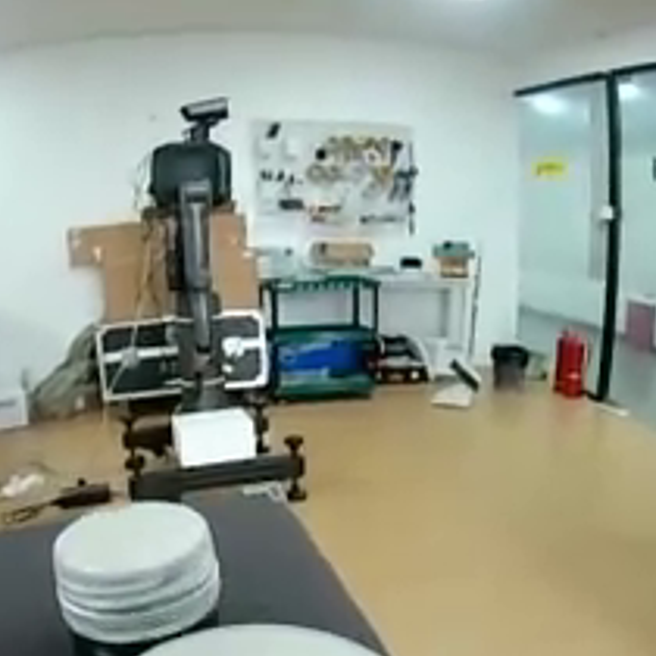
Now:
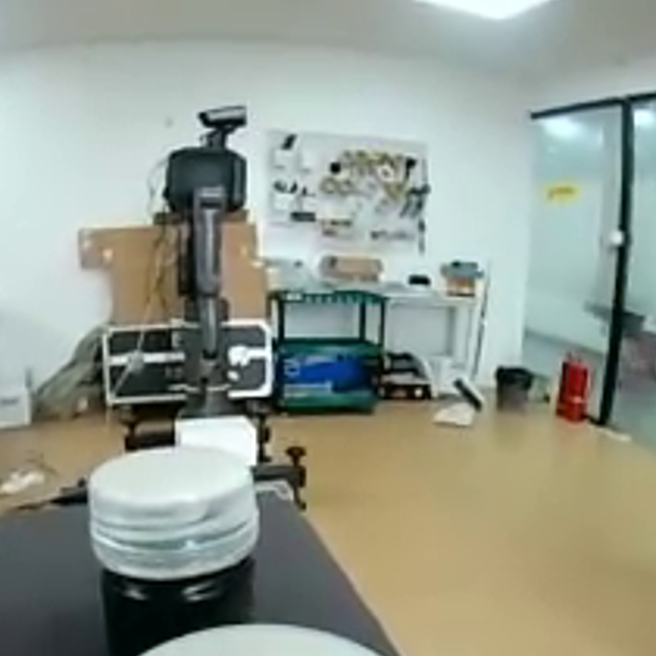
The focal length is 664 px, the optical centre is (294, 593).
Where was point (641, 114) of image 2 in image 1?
[626, 87]
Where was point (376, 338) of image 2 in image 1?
[370, 323]
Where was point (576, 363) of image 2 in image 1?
[572, 339]
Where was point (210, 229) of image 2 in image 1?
[198, 223]
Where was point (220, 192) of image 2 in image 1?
[205, 185]
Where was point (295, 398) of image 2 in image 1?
[291, 386]
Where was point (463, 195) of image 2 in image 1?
[452, 175]
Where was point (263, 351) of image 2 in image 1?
[258, 341]
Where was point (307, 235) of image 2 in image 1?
[296, 223]
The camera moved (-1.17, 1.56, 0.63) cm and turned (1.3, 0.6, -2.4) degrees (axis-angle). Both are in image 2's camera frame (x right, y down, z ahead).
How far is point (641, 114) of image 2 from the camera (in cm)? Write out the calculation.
In image 1: (626, 87)
Lens distortion: too large to triangulate
Estimated depth ≈ 279.2 cm
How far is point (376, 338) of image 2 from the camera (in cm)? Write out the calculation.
In image 1: (370, 323)
Lens distortion: too large to triangulate
Estimated depth ≈ 399.4 cm
